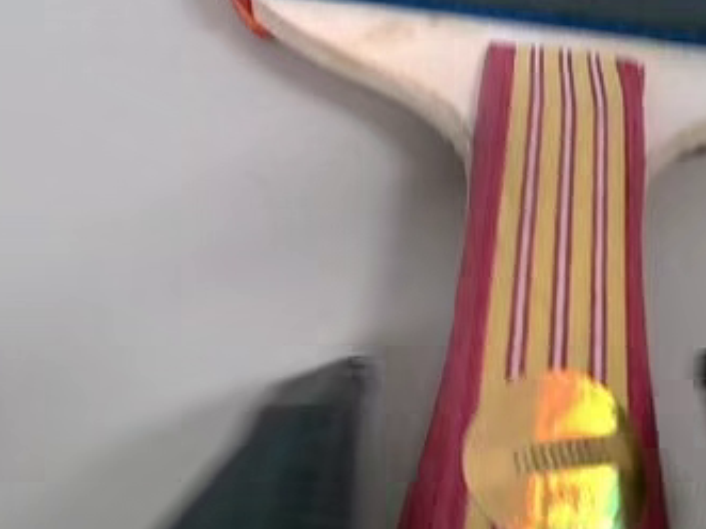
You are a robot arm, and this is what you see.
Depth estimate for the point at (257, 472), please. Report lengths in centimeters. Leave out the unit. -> 7.5
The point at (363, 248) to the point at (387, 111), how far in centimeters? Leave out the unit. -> 2.9
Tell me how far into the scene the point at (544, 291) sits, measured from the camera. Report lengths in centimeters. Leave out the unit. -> 10.0
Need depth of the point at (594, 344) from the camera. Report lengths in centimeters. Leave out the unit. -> 9.5
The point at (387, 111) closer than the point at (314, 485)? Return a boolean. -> False
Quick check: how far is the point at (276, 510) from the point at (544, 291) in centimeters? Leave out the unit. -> 4.5
